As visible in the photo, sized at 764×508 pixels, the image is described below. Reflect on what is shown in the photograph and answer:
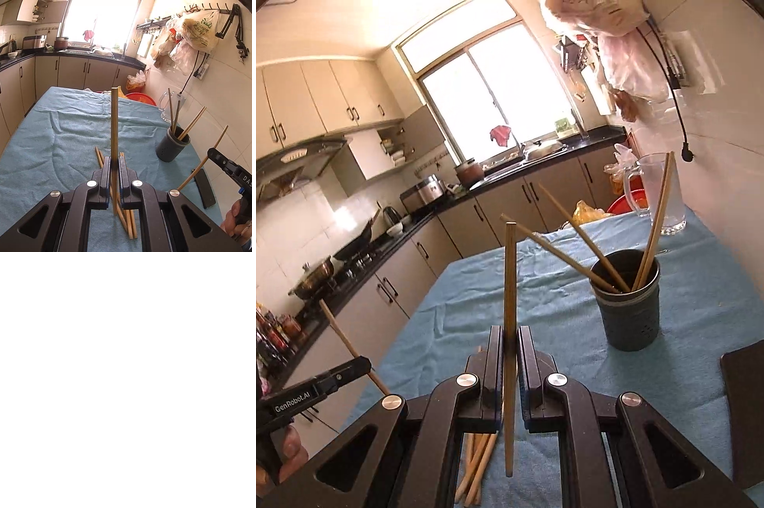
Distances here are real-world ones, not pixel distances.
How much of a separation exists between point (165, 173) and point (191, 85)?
0.626 metres

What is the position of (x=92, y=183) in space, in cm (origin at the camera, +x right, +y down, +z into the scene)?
(-2.3, 4.0, 7.5)

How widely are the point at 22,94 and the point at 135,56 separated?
1.735 metres

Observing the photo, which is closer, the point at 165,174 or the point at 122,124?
the point at 165,174

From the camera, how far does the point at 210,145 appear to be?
51.0 centimetres

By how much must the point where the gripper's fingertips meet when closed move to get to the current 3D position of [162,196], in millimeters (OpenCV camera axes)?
(38, 9, -61)

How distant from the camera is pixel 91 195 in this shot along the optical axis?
0.067 m

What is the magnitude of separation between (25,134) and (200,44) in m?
0.881

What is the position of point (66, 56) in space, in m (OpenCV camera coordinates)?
(-0.685, -0.843, 1.123)

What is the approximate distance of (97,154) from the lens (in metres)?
0.304

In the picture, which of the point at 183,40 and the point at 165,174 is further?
the point at 183,40

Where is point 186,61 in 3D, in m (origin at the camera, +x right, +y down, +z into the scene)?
(0.417, -0.429, 0.645)

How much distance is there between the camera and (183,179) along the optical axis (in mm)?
334

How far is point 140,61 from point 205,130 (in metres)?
1.412

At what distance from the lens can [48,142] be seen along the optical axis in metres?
0.275

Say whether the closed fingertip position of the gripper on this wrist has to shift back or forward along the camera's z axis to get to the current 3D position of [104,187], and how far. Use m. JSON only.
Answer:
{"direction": "back", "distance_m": 0.056}

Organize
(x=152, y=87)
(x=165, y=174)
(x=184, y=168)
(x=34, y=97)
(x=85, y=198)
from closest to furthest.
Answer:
(x=85, y=198), (x=165, y=174), (x=184, y=168), (x=152, y=87), (x=34, y=97)

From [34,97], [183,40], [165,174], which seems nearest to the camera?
[165,174]

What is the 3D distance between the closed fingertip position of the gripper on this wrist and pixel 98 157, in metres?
0.184

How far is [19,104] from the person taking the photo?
0.931 metres

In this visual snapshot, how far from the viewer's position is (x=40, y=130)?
0.289 m

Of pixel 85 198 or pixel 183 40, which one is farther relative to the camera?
pixel 183 40

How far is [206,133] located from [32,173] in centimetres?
75.0

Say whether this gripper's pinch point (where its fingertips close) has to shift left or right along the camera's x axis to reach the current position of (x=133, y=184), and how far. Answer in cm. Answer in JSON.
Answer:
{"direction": "right", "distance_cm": 1.9}

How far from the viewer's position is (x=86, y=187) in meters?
0.069

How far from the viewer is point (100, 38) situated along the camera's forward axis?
1513 mm

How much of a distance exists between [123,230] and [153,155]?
251 millimetres
